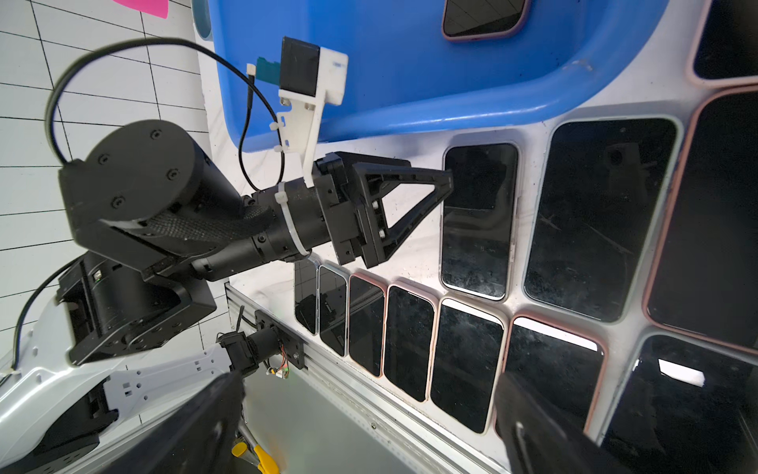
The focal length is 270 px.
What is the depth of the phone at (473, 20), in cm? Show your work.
Actual size ~ 7.4 cm
Edge pixels: (442, 20), (525, 20)
Size in the image = 525 - 442 = 83 px
Depth = focal length * actual size / size in the image = 270 * 7.4 / 83 = 24.1 cm
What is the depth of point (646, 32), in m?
0.106
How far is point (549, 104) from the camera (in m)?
0.123
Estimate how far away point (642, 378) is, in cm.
20.9
